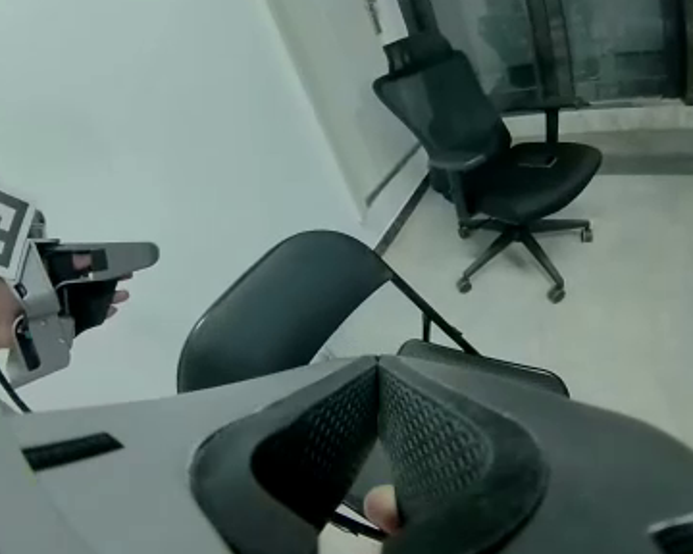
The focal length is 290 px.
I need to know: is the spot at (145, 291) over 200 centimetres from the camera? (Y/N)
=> N
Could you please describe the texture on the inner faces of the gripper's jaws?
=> A raised, woven-looking grid pattern
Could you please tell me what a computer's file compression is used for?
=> It makes files smaller so they take up less storage and are quicker to send.
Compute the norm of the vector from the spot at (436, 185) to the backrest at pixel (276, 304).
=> 93.1 centimetres
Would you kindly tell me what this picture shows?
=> A gripper's dark jaws are in the foreground of a pale room with a folding chair, a black office chair on wheels, and a hand with another device at the left.
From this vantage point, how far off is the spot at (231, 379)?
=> 44.0 centimetres
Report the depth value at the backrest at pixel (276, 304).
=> 49.6 centimetres
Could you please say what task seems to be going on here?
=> Someone seems to be using hand-held gripping devices near a folding chair, but the exact task isn't clear.
